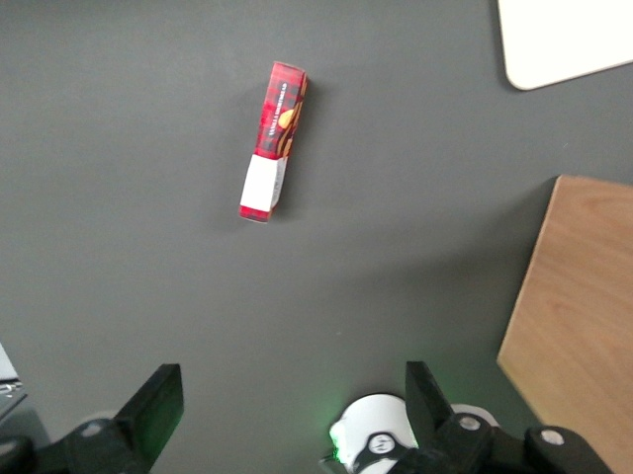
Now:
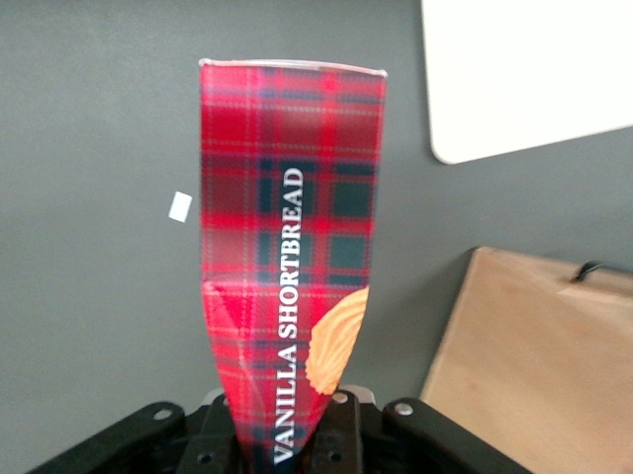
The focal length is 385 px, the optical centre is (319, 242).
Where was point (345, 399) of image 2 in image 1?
on the gripper
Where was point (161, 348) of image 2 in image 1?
[264, 270]
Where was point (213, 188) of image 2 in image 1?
moved
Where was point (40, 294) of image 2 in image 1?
[174, 219]
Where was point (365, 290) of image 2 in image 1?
moved
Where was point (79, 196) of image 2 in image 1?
[204, 135]
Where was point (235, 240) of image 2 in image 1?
moved
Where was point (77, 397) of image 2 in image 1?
[198, 311]
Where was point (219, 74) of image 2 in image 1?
moved
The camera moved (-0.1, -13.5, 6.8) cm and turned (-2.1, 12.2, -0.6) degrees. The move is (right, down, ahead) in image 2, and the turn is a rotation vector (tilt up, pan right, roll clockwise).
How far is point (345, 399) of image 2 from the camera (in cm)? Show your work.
In image 1: it moves with the camera, so can't triangulate
Depth ≈ 11.6 cm
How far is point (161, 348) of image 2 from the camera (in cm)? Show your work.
In image 1: (264, 270)
Lens distortion: small
Without the rotation = (264, 270) rotated by (2.1, -12.2, 0.6) degrees = (176, 256)
Shift in y = 256 - 348 = -92 px
Pixels from centre = 256 - 242 = 14 px
Depth = (focal length × move down - pixels from centre × move ahead) / shift = (385 × (-13.5) - 14 × 6.8) / (-92) = (-5197.5 - 95.2) / (-92) = -5292.7 / (-92) = 57.5 cm
